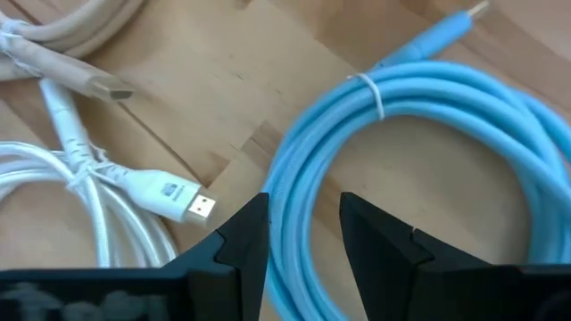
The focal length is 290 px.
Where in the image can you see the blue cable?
[419,169]

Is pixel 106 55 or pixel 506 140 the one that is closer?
pixel 506 140

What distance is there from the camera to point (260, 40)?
137mm

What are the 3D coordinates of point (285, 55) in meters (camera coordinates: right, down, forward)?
(0.000, -0.048, 0.135)

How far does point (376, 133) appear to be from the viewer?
126 millimetres

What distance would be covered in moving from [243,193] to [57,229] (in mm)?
103

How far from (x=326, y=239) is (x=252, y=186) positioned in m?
0.04

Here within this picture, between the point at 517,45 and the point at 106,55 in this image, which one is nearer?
the point at 517,45

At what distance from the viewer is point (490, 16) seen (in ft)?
0.40

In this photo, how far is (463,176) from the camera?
120mm

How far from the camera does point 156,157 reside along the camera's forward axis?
14.3cm

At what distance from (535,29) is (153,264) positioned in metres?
0.19

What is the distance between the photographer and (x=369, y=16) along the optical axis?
0.423ft

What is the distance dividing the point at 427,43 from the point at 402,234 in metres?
0.09

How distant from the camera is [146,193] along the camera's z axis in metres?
0.13

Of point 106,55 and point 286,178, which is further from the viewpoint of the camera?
point 106,55

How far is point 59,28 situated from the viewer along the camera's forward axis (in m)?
0.13

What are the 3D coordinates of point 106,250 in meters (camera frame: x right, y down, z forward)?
(-0.073, 0.037, 0.118)
